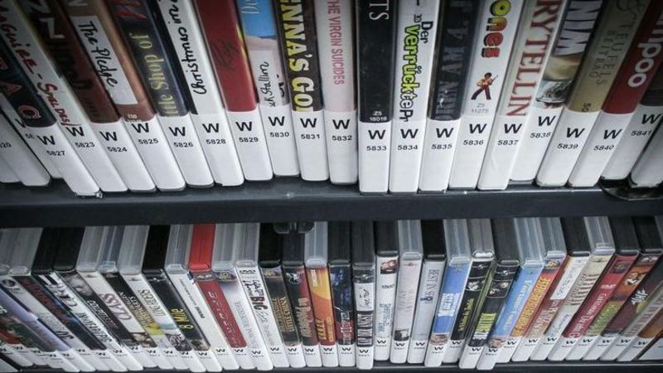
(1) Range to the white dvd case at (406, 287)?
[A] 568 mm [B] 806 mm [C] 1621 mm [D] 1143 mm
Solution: [A] 568 mm
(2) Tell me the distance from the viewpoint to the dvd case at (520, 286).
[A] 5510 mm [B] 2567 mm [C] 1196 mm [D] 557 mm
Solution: [D] 557 mm
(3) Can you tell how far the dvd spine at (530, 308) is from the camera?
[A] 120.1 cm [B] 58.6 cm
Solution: [B] 58.6 cm
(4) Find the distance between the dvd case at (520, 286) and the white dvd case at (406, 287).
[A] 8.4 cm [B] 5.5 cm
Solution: [A] 8.4 cm
